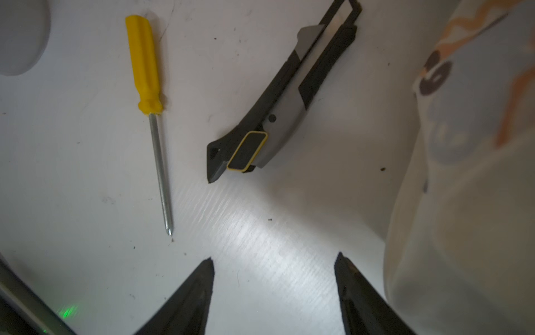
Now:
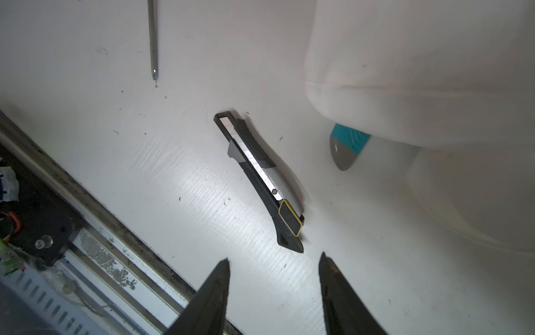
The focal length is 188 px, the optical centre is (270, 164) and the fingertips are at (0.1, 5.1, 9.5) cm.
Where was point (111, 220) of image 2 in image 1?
out of view
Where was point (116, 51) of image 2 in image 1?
[123, 199]
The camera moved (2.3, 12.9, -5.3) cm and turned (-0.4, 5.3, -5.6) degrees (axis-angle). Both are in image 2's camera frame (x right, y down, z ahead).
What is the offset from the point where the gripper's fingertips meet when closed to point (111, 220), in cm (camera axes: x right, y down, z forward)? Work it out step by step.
Same point in image 1: out of view, so can't triangulate
Depth: about 21.4 cm
Right of the camera: about -18.3 cm
Down from the camera: about 6.0 cm
From the fingertips = (right, down, depth) - fingertips = (-18.3, 6.0, 21.4) - (0.1, 5.1, 9.5) = (-18.4, 0.9, 11.9) cm
Is that point where the fingertips would close? no
